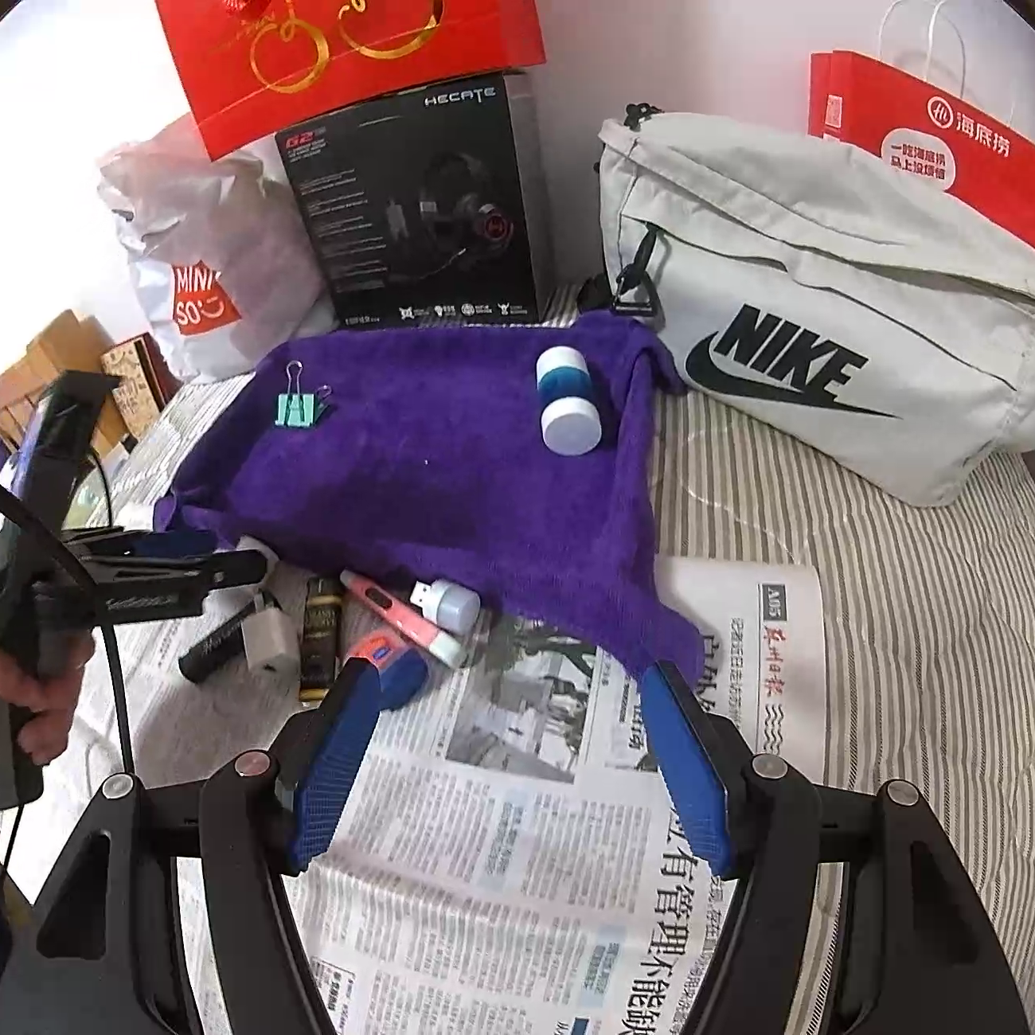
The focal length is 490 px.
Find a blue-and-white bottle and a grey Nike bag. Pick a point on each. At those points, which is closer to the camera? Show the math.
Blue-and-white bottle: pixel (567, 403), depth ~ 28.3 cm
Grey Nike bag: pixel (844, 319), depth ~ 20.7 cm
Comparison: 20.7 < 28.3
Answer: grey Nike bag
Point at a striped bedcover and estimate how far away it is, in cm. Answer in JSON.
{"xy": [900, 638], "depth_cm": 20.2}
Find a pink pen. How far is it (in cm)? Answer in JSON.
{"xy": [402, 611], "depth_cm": 24.5}
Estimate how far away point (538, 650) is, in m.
0.238
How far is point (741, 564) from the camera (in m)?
0.240
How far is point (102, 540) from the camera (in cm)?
20.6
